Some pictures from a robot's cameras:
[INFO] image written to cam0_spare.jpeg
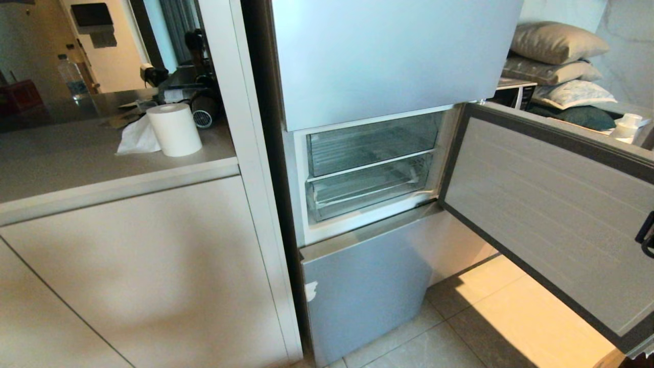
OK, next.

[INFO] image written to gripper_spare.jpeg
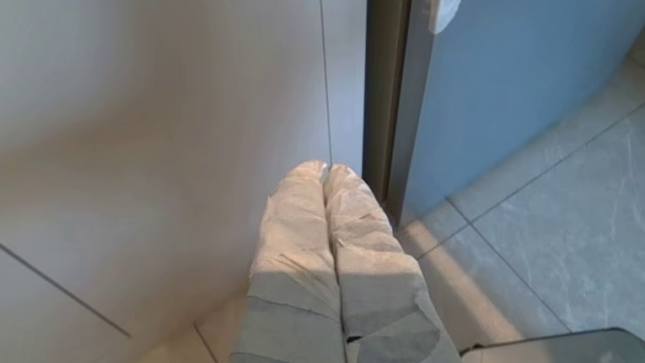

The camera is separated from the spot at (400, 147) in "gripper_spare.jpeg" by 96.7 centimetres.
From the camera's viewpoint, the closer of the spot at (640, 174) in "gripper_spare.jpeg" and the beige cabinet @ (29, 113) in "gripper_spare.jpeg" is the beige cabinet @ (29, 113) in "gripper_spare.jpeg".
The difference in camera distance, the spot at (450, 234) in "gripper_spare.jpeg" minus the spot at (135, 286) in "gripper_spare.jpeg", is 33.9 centimetres.
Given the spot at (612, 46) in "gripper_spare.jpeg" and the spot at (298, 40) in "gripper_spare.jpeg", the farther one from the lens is the spot at (612, 46) in "gripper_spare.jpeg".
